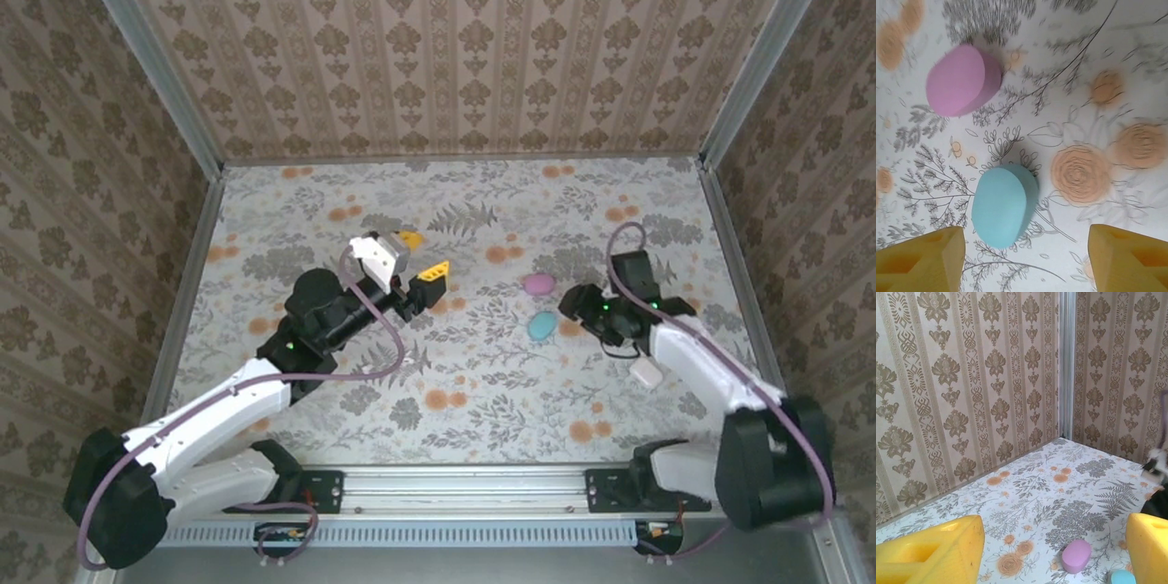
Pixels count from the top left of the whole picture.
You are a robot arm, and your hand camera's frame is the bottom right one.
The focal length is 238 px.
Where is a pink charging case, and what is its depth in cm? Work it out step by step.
Pixel: (1076, 555)
Opposite edges: (1065, 570), (1087, 542)
Size in pixels = sqrt((1087 - 1065)^2 + (570 - 542)^2) = 36 px
Actual size ≈ 6.2 cm
Depth = focal length * actual size / size in pixels = 238 * 6.2 / 36 = 41.0 cm
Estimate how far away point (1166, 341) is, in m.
0.624
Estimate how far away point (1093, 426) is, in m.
0.875
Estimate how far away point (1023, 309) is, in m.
0.669
